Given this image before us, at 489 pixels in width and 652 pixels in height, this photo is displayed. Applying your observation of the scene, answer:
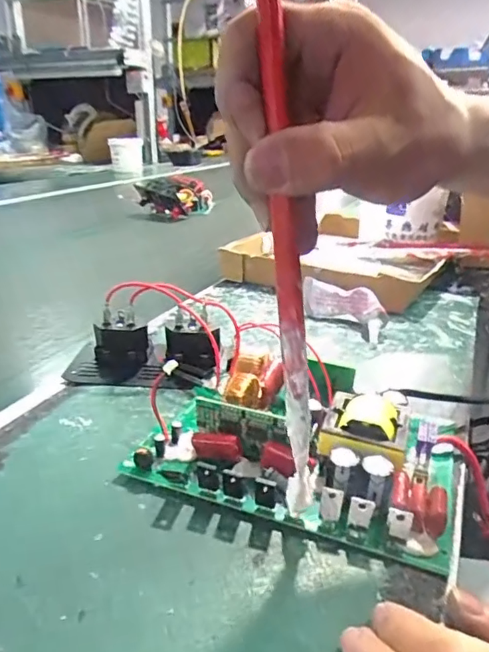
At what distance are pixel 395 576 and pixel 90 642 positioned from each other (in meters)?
0.130

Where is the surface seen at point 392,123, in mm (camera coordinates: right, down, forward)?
(56, -77, 195)

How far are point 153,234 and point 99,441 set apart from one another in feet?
3.192

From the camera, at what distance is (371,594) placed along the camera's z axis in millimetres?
218

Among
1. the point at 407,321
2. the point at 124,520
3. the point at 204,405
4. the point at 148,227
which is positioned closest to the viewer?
the point at 124,520

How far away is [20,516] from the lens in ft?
0.827

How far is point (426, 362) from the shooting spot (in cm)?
42.0

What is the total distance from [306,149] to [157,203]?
1.045 meters

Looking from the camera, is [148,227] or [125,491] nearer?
[125,491]

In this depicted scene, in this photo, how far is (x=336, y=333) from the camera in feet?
1.581

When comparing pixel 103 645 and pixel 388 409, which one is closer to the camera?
pixel 103 645

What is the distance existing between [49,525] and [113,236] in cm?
106.2

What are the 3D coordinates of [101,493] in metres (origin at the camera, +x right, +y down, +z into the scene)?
(-0.076, 0.089, 0.271)

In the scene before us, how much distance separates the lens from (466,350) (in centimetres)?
44.2

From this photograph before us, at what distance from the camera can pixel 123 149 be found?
7.555 feet

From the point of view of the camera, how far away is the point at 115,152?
2.255m

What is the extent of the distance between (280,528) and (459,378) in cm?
21.9

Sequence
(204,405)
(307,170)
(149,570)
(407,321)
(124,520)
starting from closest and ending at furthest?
(307,170)
(149,570)
(124,520)
(204,405)
(407,321)

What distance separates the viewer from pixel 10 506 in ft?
0.848

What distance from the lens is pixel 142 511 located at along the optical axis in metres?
0.259

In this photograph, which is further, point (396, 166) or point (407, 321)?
point (407, 321)

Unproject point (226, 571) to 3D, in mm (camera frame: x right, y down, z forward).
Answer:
(-8, 109, 227)

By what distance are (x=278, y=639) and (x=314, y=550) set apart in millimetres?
47
